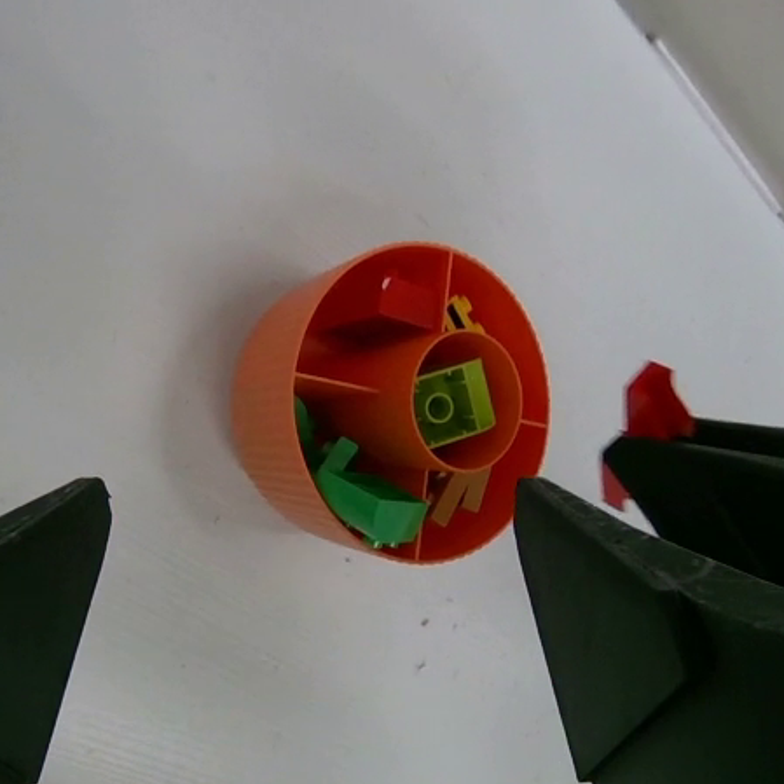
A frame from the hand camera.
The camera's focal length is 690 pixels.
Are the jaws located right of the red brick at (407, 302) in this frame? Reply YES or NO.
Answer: NO
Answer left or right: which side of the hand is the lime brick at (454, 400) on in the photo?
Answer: right
